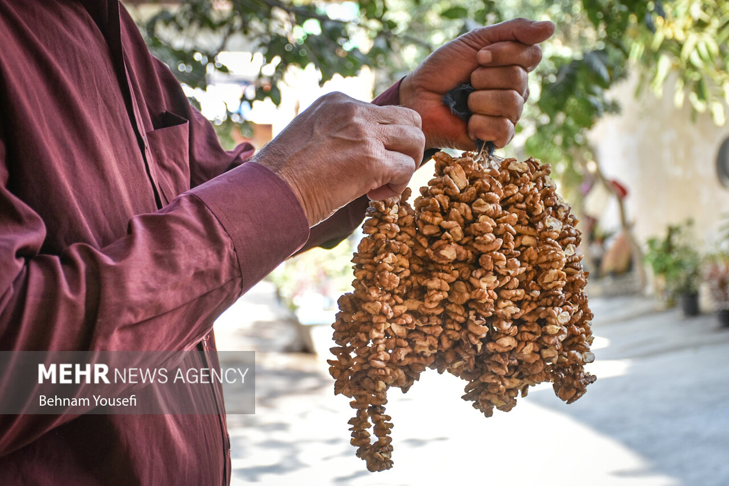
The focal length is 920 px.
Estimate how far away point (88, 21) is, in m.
1.045
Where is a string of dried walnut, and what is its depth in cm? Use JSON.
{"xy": [465, 294], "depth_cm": 99.8}
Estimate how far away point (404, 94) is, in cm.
119.6
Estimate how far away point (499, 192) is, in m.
1.019
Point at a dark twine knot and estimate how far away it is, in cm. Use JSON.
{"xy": [463, 111], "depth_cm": 113.9}
